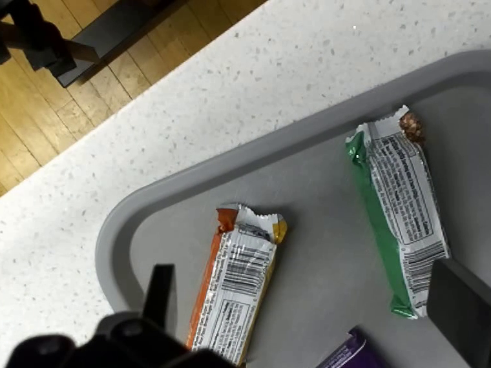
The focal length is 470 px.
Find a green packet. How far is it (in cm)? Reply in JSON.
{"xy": [389, 168], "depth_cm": 28.1}
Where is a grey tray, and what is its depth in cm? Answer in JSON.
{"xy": [481, 95], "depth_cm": 28.7}
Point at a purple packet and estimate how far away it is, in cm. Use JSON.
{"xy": [355, 363], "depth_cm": 32.8}
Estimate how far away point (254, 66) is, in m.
0.289
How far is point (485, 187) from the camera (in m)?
0.304
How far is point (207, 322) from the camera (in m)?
0.312
